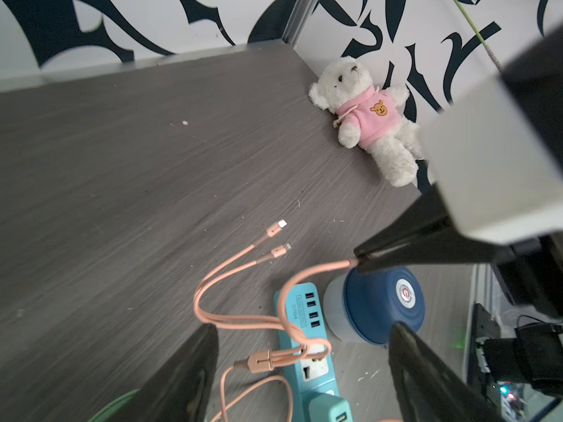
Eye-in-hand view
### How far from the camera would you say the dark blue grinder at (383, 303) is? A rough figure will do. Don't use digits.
twenty-five centimetres

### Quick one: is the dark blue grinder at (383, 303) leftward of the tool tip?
nope

